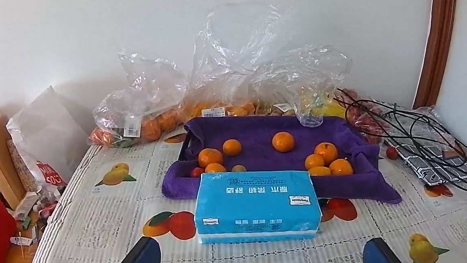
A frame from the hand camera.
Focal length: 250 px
Suppose the orange at x=282, y=141 and the blue tissue pack at x=244, y=206 traded spots. Would the orange at x=282, y=141 then be farther from the camera than the blue tissue pack at x=244, y=206? Format: JSON
Answer:
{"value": "no"}
Towing the blue tissue pack at x=244, y=206 and the orange at x=282, y=141 away from the lens together, is the orange at x=282, y=141 the trailing one? Format: JSON
Answer:
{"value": "no"}
